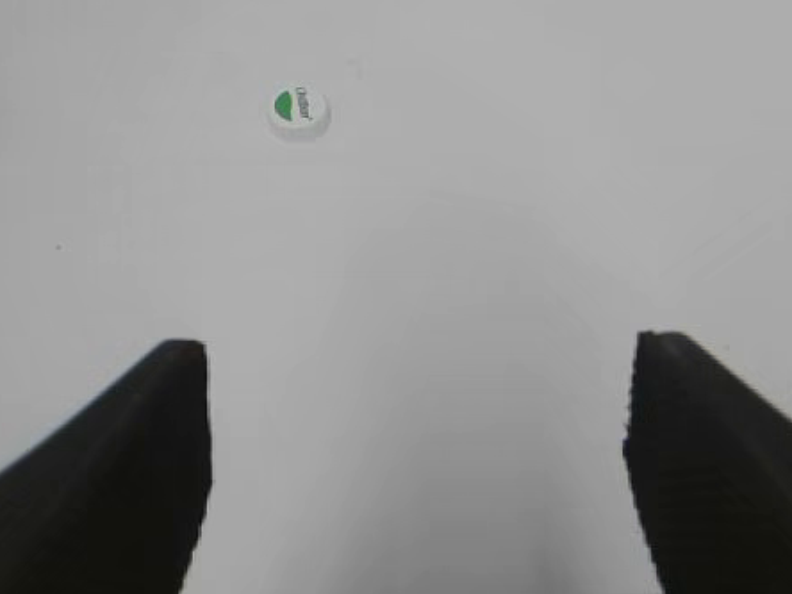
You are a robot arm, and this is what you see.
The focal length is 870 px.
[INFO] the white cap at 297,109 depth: 44.9 centimetres.
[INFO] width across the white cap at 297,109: 3.2 centimetres.
